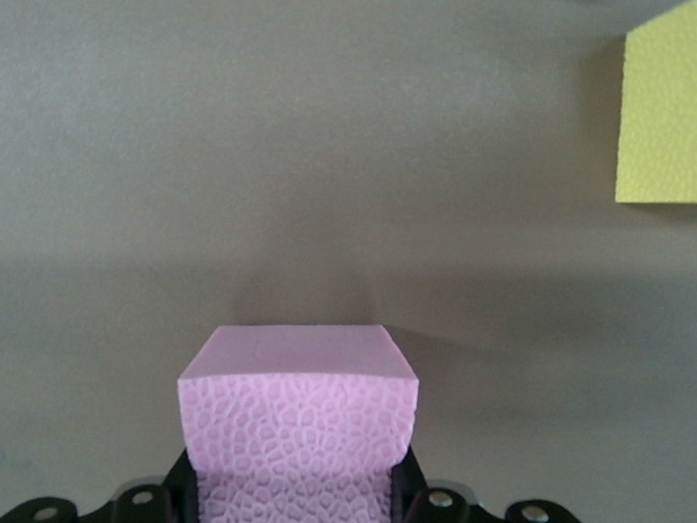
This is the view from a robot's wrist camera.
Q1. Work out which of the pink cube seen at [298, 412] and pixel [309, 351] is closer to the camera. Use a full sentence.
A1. Between pixel [309, 351] and the pink cube seen at [298, 412], the nearer to the camera turns out to be the pink cube seen at [298, 412].

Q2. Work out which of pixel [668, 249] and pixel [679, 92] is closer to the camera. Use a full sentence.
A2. Between pixel [679, 92] and pixel [668, 249], the nearer to the camera turns out to be pixel [679, 92].

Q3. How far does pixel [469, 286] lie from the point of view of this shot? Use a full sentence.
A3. Pixel [469, 286] appears at a camera distance of 191 mm.

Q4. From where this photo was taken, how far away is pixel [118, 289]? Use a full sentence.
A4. From where the picture was taken, pixel [118, 289] is about 182 mm away.

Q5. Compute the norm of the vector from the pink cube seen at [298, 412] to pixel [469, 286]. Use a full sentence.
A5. A string stretched from the pink cube seen at [298, 412] to pixel [469, 286] would measure 94 mm.

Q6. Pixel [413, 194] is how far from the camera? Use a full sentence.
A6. From the lens, pixel [413, 194] is about 186 mm away.

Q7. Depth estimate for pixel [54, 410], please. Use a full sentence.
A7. The distance from the camera to pixel [54, 410] is 186 mm.

